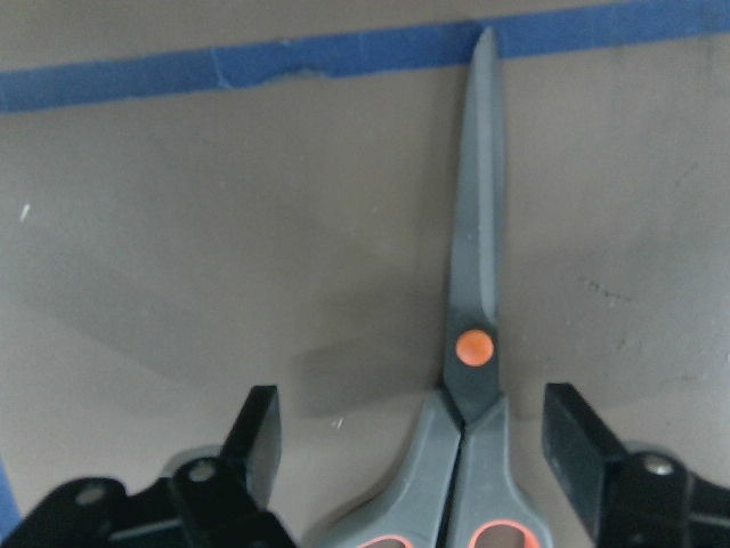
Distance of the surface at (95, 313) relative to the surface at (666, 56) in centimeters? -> It's about 17 cm.
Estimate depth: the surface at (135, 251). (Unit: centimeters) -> Depth: 15 cm.
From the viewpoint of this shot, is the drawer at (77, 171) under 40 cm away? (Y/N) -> The camera can't see the drawer from here.
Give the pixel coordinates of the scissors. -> (473, 343)
